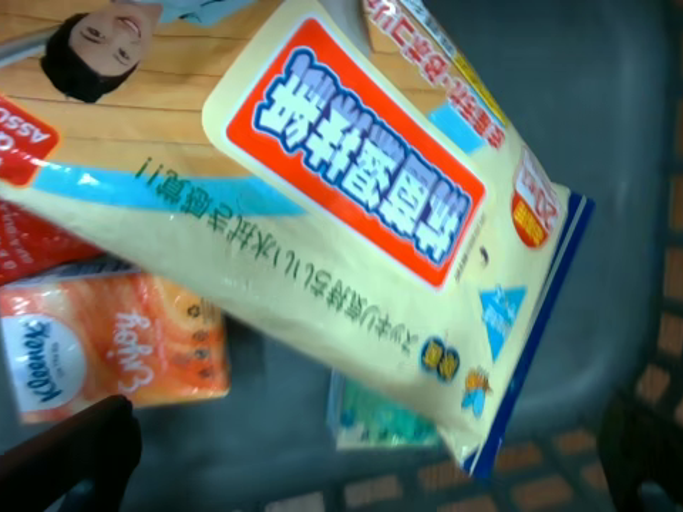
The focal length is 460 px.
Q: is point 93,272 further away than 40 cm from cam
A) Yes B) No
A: B) No
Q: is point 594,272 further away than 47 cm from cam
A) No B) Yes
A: A) No
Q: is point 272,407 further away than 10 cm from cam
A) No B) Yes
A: B) Yes
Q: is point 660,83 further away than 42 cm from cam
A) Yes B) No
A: B) No
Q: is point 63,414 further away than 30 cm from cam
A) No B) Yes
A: A) No
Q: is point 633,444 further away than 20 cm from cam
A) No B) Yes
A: A) No
